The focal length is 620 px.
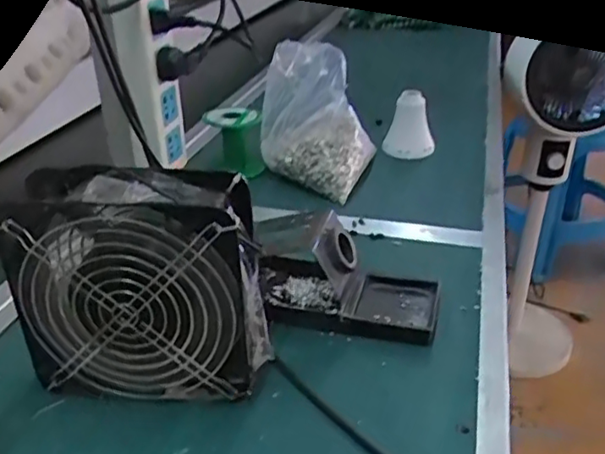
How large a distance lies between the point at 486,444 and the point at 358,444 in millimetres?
80

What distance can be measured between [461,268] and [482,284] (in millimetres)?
32

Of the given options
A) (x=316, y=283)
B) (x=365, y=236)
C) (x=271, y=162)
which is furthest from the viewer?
(x=271, y=162)

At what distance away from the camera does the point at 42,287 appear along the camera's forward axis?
39.1 cm

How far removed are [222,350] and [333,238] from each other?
12.9 centimetres

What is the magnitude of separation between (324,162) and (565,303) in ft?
4.335

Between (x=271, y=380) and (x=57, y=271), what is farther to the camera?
(x=271, y=380)

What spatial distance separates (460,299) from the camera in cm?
51.2

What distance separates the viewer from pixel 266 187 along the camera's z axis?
0.728m

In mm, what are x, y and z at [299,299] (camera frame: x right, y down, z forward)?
(-3, 59, 511)

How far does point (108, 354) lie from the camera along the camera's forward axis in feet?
1.334

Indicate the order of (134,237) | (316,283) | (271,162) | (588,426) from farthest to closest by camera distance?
(588,426), (271,162), (316,283), (134,237)

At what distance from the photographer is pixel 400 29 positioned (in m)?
1.353

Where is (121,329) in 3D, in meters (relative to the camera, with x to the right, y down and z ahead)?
(-0.115, 0.065, 0.396)

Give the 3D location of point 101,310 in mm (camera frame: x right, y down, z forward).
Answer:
(-126, 53, 392)

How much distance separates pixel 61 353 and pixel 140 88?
0.267 m

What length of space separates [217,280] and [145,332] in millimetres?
63

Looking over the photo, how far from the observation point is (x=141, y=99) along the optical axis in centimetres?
57.8

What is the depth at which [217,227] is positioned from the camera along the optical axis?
14.02 inches

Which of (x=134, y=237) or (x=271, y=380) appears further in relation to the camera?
(x=271, y=380)

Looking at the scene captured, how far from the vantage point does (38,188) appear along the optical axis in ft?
1.325

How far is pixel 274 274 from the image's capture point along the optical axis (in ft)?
1.807

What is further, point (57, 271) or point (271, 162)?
point (271, 162)
